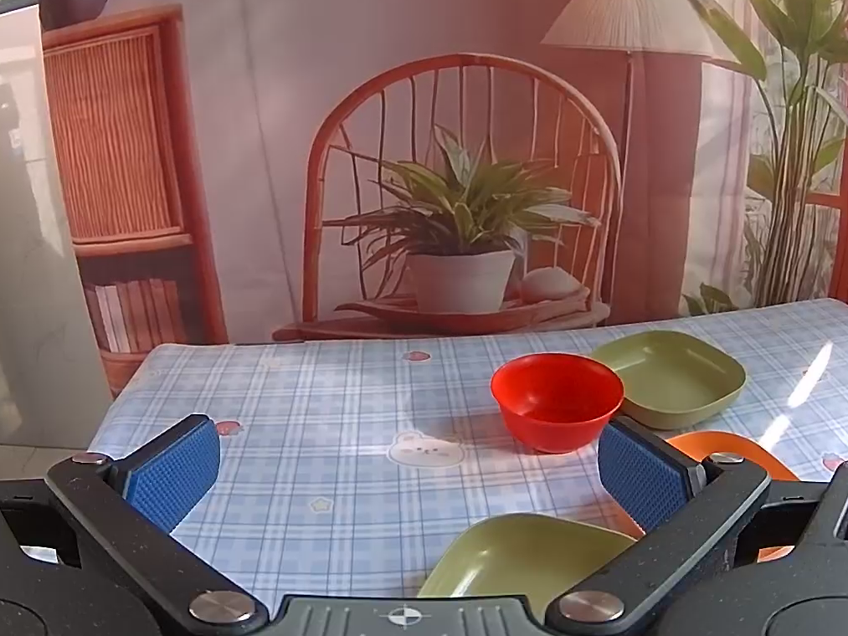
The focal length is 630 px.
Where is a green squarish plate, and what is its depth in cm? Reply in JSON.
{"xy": [680, 382], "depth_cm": 60.4}
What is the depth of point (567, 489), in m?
0.482
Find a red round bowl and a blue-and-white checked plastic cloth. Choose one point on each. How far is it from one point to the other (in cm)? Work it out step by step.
Red round bowl: pixel (554, 401), depth ≈ 56.9 cm
Blue-and-white checked plastic cloth: pixel (359, 453), depth ≈ 54.4 cm
Offset across the image ≈ 18.6 cm
Depth offset = 56.9 - 54.4 = 2.5 cm
Distance = sqrt(offset across the image^2 + depth offset^2) = sqrt(18.6^2 + 2.5^2) = 18.8 cm
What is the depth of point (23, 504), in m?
0.083
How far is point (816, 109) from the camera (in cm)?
77.2
